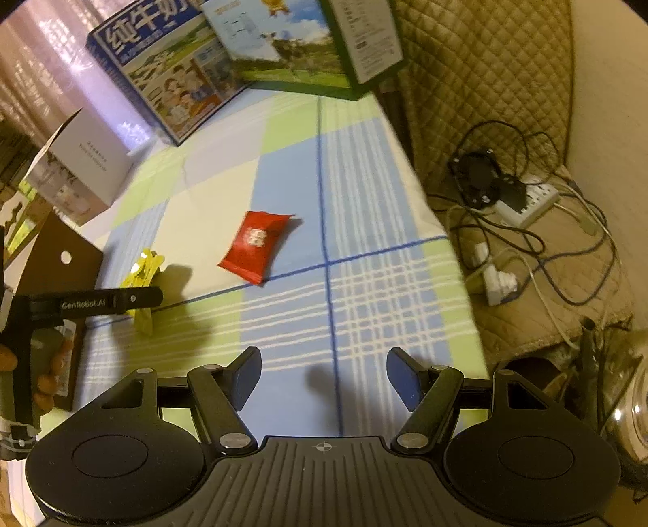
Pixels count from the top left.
### Camera-to-red packet at (255,245) range?
0.239 meters

### Okay, how far behind the spot at pixel (356,250) does the blue milk carton at (162,77) sit?
0.131 meters

### Give the depth of the spot at pixel (478,188) relative to the camera.
0.550 meters

